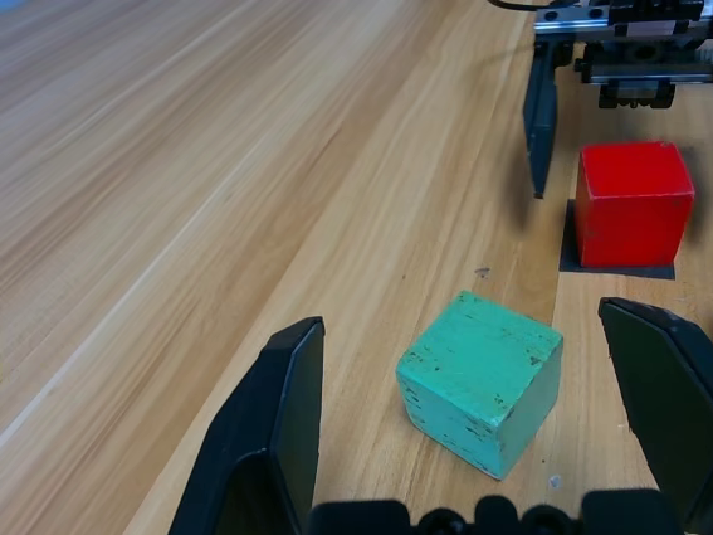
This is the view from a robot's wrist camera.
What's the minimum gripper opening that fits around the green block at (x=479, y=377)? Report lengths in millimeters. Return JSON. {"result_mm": 52}
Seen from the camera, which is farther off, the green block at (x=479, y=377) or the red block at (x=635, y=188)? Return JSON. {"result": "red block"}
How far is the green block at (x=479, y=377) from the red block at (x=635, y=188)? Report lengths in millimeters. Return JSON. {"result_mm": 107}
